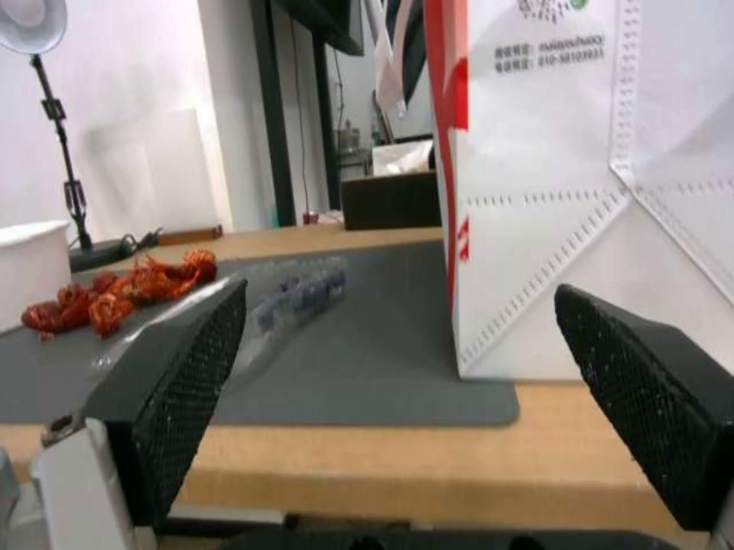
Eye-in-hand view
Q: Is the surface at (x=190, y=111) out past 1000 millimetres from the camera?
Options: Yes | No
A: No
Q: Tell me the distance from the viewpoint to the takeout container at (x=30, y=271).
Options: 492 millimetres | 306 millimetres | 191 millimetres | 789 millimetres
A: 492 millimetres
Q: What is the true 3D distance from the takeout container at (x=30, y=271) to the surface at (x=462, y=457)?
Options: 148 millimetres | 587 millimetres | 234 millimetres | 371 millimetres
A: 587 millimetres
